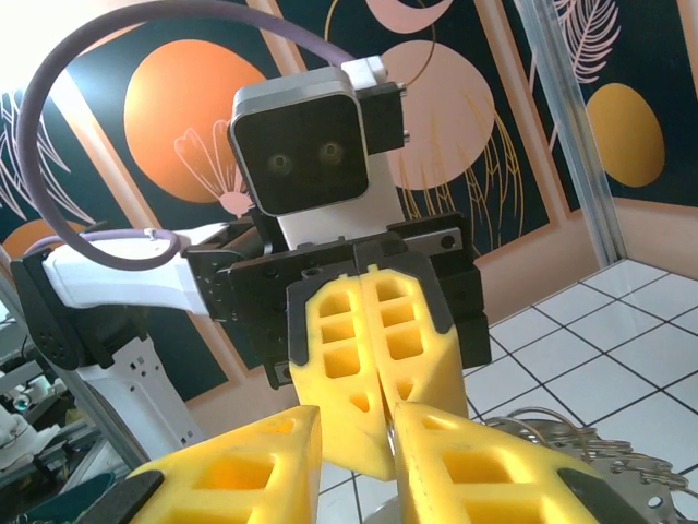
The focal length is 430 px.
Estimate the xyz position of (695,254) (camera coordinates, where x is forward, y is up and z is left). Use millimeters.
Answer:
(672, 18, -546)

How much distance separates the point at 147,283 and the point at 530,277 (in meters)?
0.74

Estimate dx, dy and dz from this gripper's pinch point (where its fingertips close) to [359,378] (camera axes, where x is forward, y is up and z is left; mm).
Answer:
(27, 3, -1)

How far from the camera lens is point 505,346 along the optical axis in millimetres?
733

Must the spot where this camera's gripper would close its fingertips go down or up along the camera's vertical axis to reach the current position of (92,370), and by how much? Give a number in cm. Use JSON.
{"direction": "down", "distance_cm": 6.9}

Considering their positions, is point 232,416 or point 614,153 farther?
point 232,416

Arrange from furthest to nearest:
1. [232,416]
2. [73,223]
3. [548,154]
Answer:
[232,416]
[548,154]
[73,223]

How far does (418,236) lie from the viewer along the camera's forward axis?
18.2 centimetres

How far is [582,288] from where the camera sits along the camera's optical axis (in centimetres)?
78.2

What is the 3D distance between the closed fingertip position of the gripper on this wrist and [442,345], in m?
0.04

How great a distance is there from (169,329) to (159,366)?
343mm

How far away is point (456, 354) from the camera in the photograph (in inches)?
4.88

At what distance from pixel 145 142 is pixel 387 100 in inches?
27.15

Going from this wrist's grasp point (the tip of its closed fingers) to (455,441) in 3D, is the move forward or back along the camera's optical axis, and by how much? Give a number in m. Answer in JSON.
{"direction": "back", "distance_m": 0.021}

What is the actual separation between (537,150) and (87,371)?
0.79m

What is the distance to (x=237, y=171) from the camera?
2.455ft

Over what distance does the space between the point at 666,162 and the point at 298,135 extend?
0.72 m

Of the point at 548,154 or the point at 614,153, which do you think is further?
the point at 548,154

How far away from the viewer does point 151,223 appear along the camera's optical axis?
2.472 feet

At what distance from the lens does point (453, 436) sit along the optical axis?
7.3 cm

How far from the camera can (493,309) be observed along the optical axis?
86.5 centimetres

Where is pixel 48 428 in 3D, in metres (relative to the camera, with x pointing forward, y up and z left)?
(1.252, -0.475, 0.881)

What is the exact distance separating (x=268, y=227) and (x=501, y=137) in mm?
660

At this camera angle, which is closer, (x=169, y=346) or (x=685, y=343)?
(x=685, y=343)

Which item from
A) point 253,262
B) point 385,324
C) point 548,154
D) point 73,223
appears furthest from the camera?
point 548,154

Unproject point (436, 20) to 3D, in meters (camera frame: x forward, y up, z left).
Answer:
(0.727, 0.419, -0.150)

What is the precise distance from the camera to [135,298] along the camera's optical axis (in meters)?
0.35
